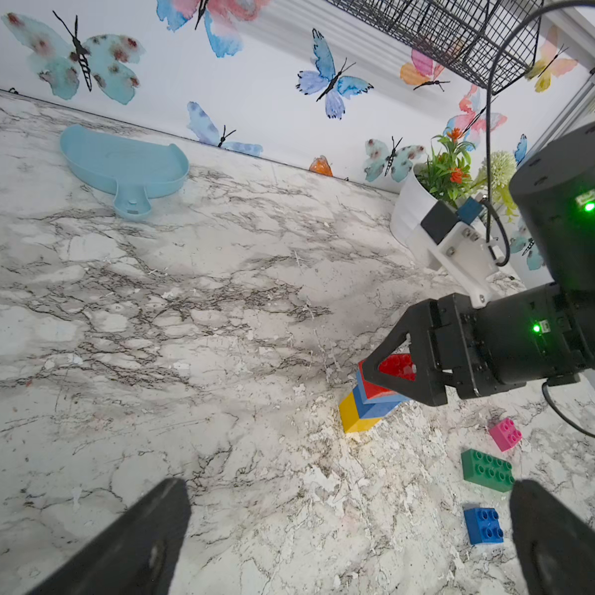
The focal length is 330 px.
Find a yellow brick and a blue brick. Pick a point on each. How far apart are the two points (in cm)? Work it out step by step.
Yellow brick: at (353, 424), depth ≈ 35.9 cm
Blue brick: at (485, 531), depth ≈ 35.7 cm
Gap in the image plane ≈ 17.7 cm
Depth gap = 35.9 - 35.7 = 0.2 cm
Straight-line distance = √(gap in the image plane² + depth gap²) = √(17.7² + 0.2²) = 17.7 cm
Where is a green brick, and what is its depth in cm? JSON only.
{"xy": [488, 472], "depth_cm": 40.4}
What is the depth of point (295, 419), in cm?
36.2
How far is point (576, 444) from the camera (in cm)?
53.9
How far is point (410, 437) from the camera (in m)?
0.411
